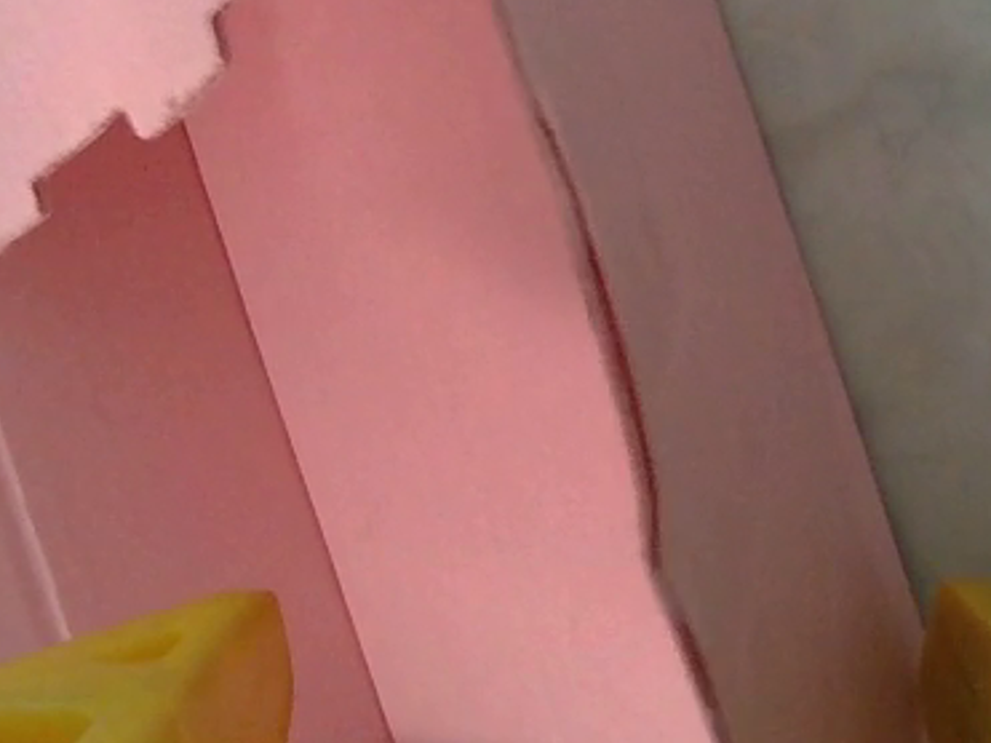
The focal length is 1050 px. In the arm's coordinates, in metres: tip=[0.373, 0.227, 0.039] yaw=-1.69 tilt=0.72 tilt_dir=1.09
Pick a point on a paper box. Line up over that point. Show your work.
Paper box: at (364, 284)
Going straight down, the gripper lands at: (751, 538)
Offset right in the picture ≈ -0.060 m
Offset up in the picture ≈ 0.019 m
Picture right, in the arm's axes = (cos(yaw), sin(yaw)) = (cos(-1.69), sin(-1.69)) = (-0.119, -0.993)
Picture up, in the arm's axes = (-sin(yaw), cos(yaw)) = (0.993, -0.119)
Move = offset right · picture right + offset up · picture up = -0.060 · (-0.119, -0.993) + 0.019 · (0.993, -0.119) = (0.026, 0.057) m
New position = tip + move = (0.373, 0.227) + (0.026, 0.057) = (0.399, 0.284) m
Length of the move = √(0.026² + 0.057²) = 0.063 m
Lined up before the move (within 0.02 m)? 0.063 ≥ 0.02, so no
